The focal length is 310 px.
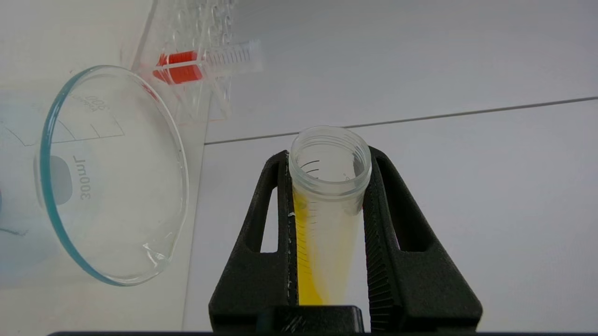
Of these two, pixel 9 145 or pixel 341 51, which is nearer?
pixel 9 145

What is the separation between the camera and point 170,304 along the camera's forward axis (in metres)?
0.314

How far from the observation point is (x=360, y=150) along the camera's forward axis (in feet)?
0.331

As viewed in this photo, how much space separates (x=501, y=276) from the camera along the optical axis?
315 millimetres

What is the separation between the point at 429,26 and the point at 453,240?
343 mm

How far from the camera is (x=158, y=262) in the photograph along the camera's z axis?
0.984ft

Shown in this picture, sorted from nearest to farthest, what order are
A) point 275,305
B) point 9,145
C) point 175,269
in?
1. point 275,305
2. point 9,145
3. point 175,269

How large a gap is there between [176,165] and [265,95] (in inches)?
7.47

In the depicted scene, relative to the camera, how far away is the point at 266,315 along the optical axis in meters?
0.057

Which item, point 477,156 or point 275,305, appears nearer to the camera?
point 275,305

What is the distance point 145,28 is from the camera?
0.319 m

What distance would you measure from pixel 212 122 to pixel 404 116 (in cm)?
28.5

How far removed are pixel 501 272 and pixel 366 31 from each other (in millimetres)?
400

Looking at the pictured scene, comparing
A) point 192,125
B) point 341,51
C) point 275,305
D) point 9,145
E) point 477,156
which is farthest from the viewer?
point 341,51

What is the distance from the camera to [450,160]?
15.00 inches

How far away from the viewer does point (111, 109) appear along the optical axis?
0.254 m

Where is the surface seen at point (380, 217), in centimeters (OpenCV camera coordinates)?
(2.1, 1.2, 7.9)

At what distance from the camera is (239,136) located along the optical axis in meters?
0.451

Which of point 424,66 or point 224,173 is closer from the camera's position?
point 224,173

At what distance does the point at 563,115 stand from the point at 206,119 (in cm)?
48.4

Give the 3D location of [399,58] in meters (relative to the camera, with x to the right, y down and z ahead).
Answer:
(0.151, -0.176, 0.466)

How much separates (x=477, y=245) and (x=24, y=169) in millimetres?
396

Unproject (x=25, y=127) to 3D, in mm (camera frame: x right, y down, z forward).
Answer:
(-162, -26, 177)
